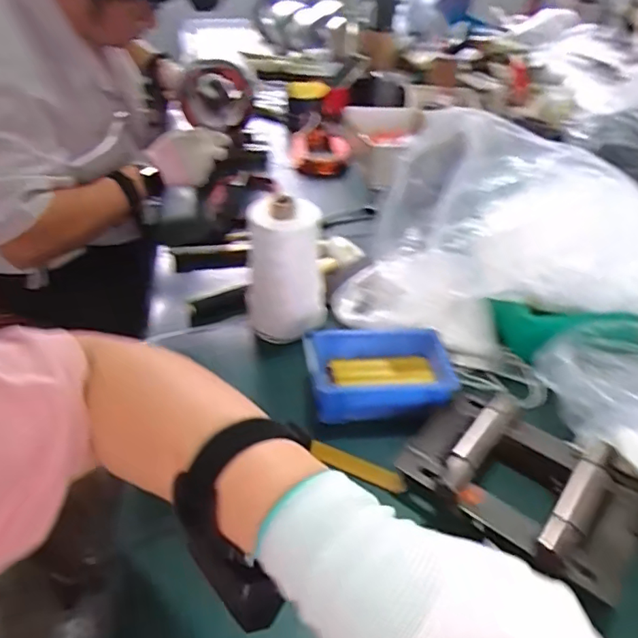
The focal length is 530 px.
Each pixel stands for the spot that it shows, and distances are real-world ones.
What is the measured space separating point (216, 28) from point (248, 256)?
1.616 meters

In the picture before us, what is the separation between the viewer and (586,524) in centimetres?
44.5

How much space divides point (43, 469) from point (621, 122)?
80.4 cm

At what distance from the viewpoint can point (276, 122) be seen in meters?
1.343

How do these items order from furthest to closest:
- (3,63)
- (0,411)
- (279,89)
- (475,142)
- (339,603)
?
(279,89), (3,63), (475,142), (0,411), (339,603)

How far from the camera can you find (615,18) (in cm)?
203.1

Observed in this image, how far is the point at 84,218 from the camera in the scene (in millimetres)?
820

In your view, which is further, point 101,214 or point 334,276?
point 101,214

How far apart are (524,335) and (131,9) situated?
72.4cm

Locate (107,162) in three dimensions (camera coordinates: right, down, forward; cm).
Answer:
(-36.6, -27.1, 91.7)

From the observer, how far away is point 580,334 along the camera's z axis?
0.614m

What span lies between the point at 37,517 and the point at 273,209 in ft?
1.308

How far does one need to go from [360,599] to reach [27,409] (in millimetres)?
195

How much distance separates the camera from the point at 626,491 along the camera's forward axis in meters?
0.476

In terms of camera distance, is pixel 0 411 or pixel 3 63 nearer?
pixel 0 411

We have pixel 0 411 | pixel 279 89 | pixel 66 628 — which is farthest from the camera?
pixel 279 89

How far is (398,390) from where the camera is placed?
0.551 m

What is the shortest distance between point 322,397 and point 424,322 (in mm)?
187

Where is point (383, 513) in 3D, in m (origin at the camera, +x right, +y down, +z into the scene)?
(0.030, 0.090, 0.245)

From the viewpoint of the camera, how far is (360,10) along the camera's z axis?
5.163 feet

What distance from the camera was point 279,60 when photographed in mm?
1595

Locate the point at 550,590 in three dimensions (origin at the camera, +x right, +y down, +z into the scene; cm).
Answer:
(9.7, 11.4, 22.2)

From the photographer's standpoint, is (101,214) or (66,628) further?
(66,628)
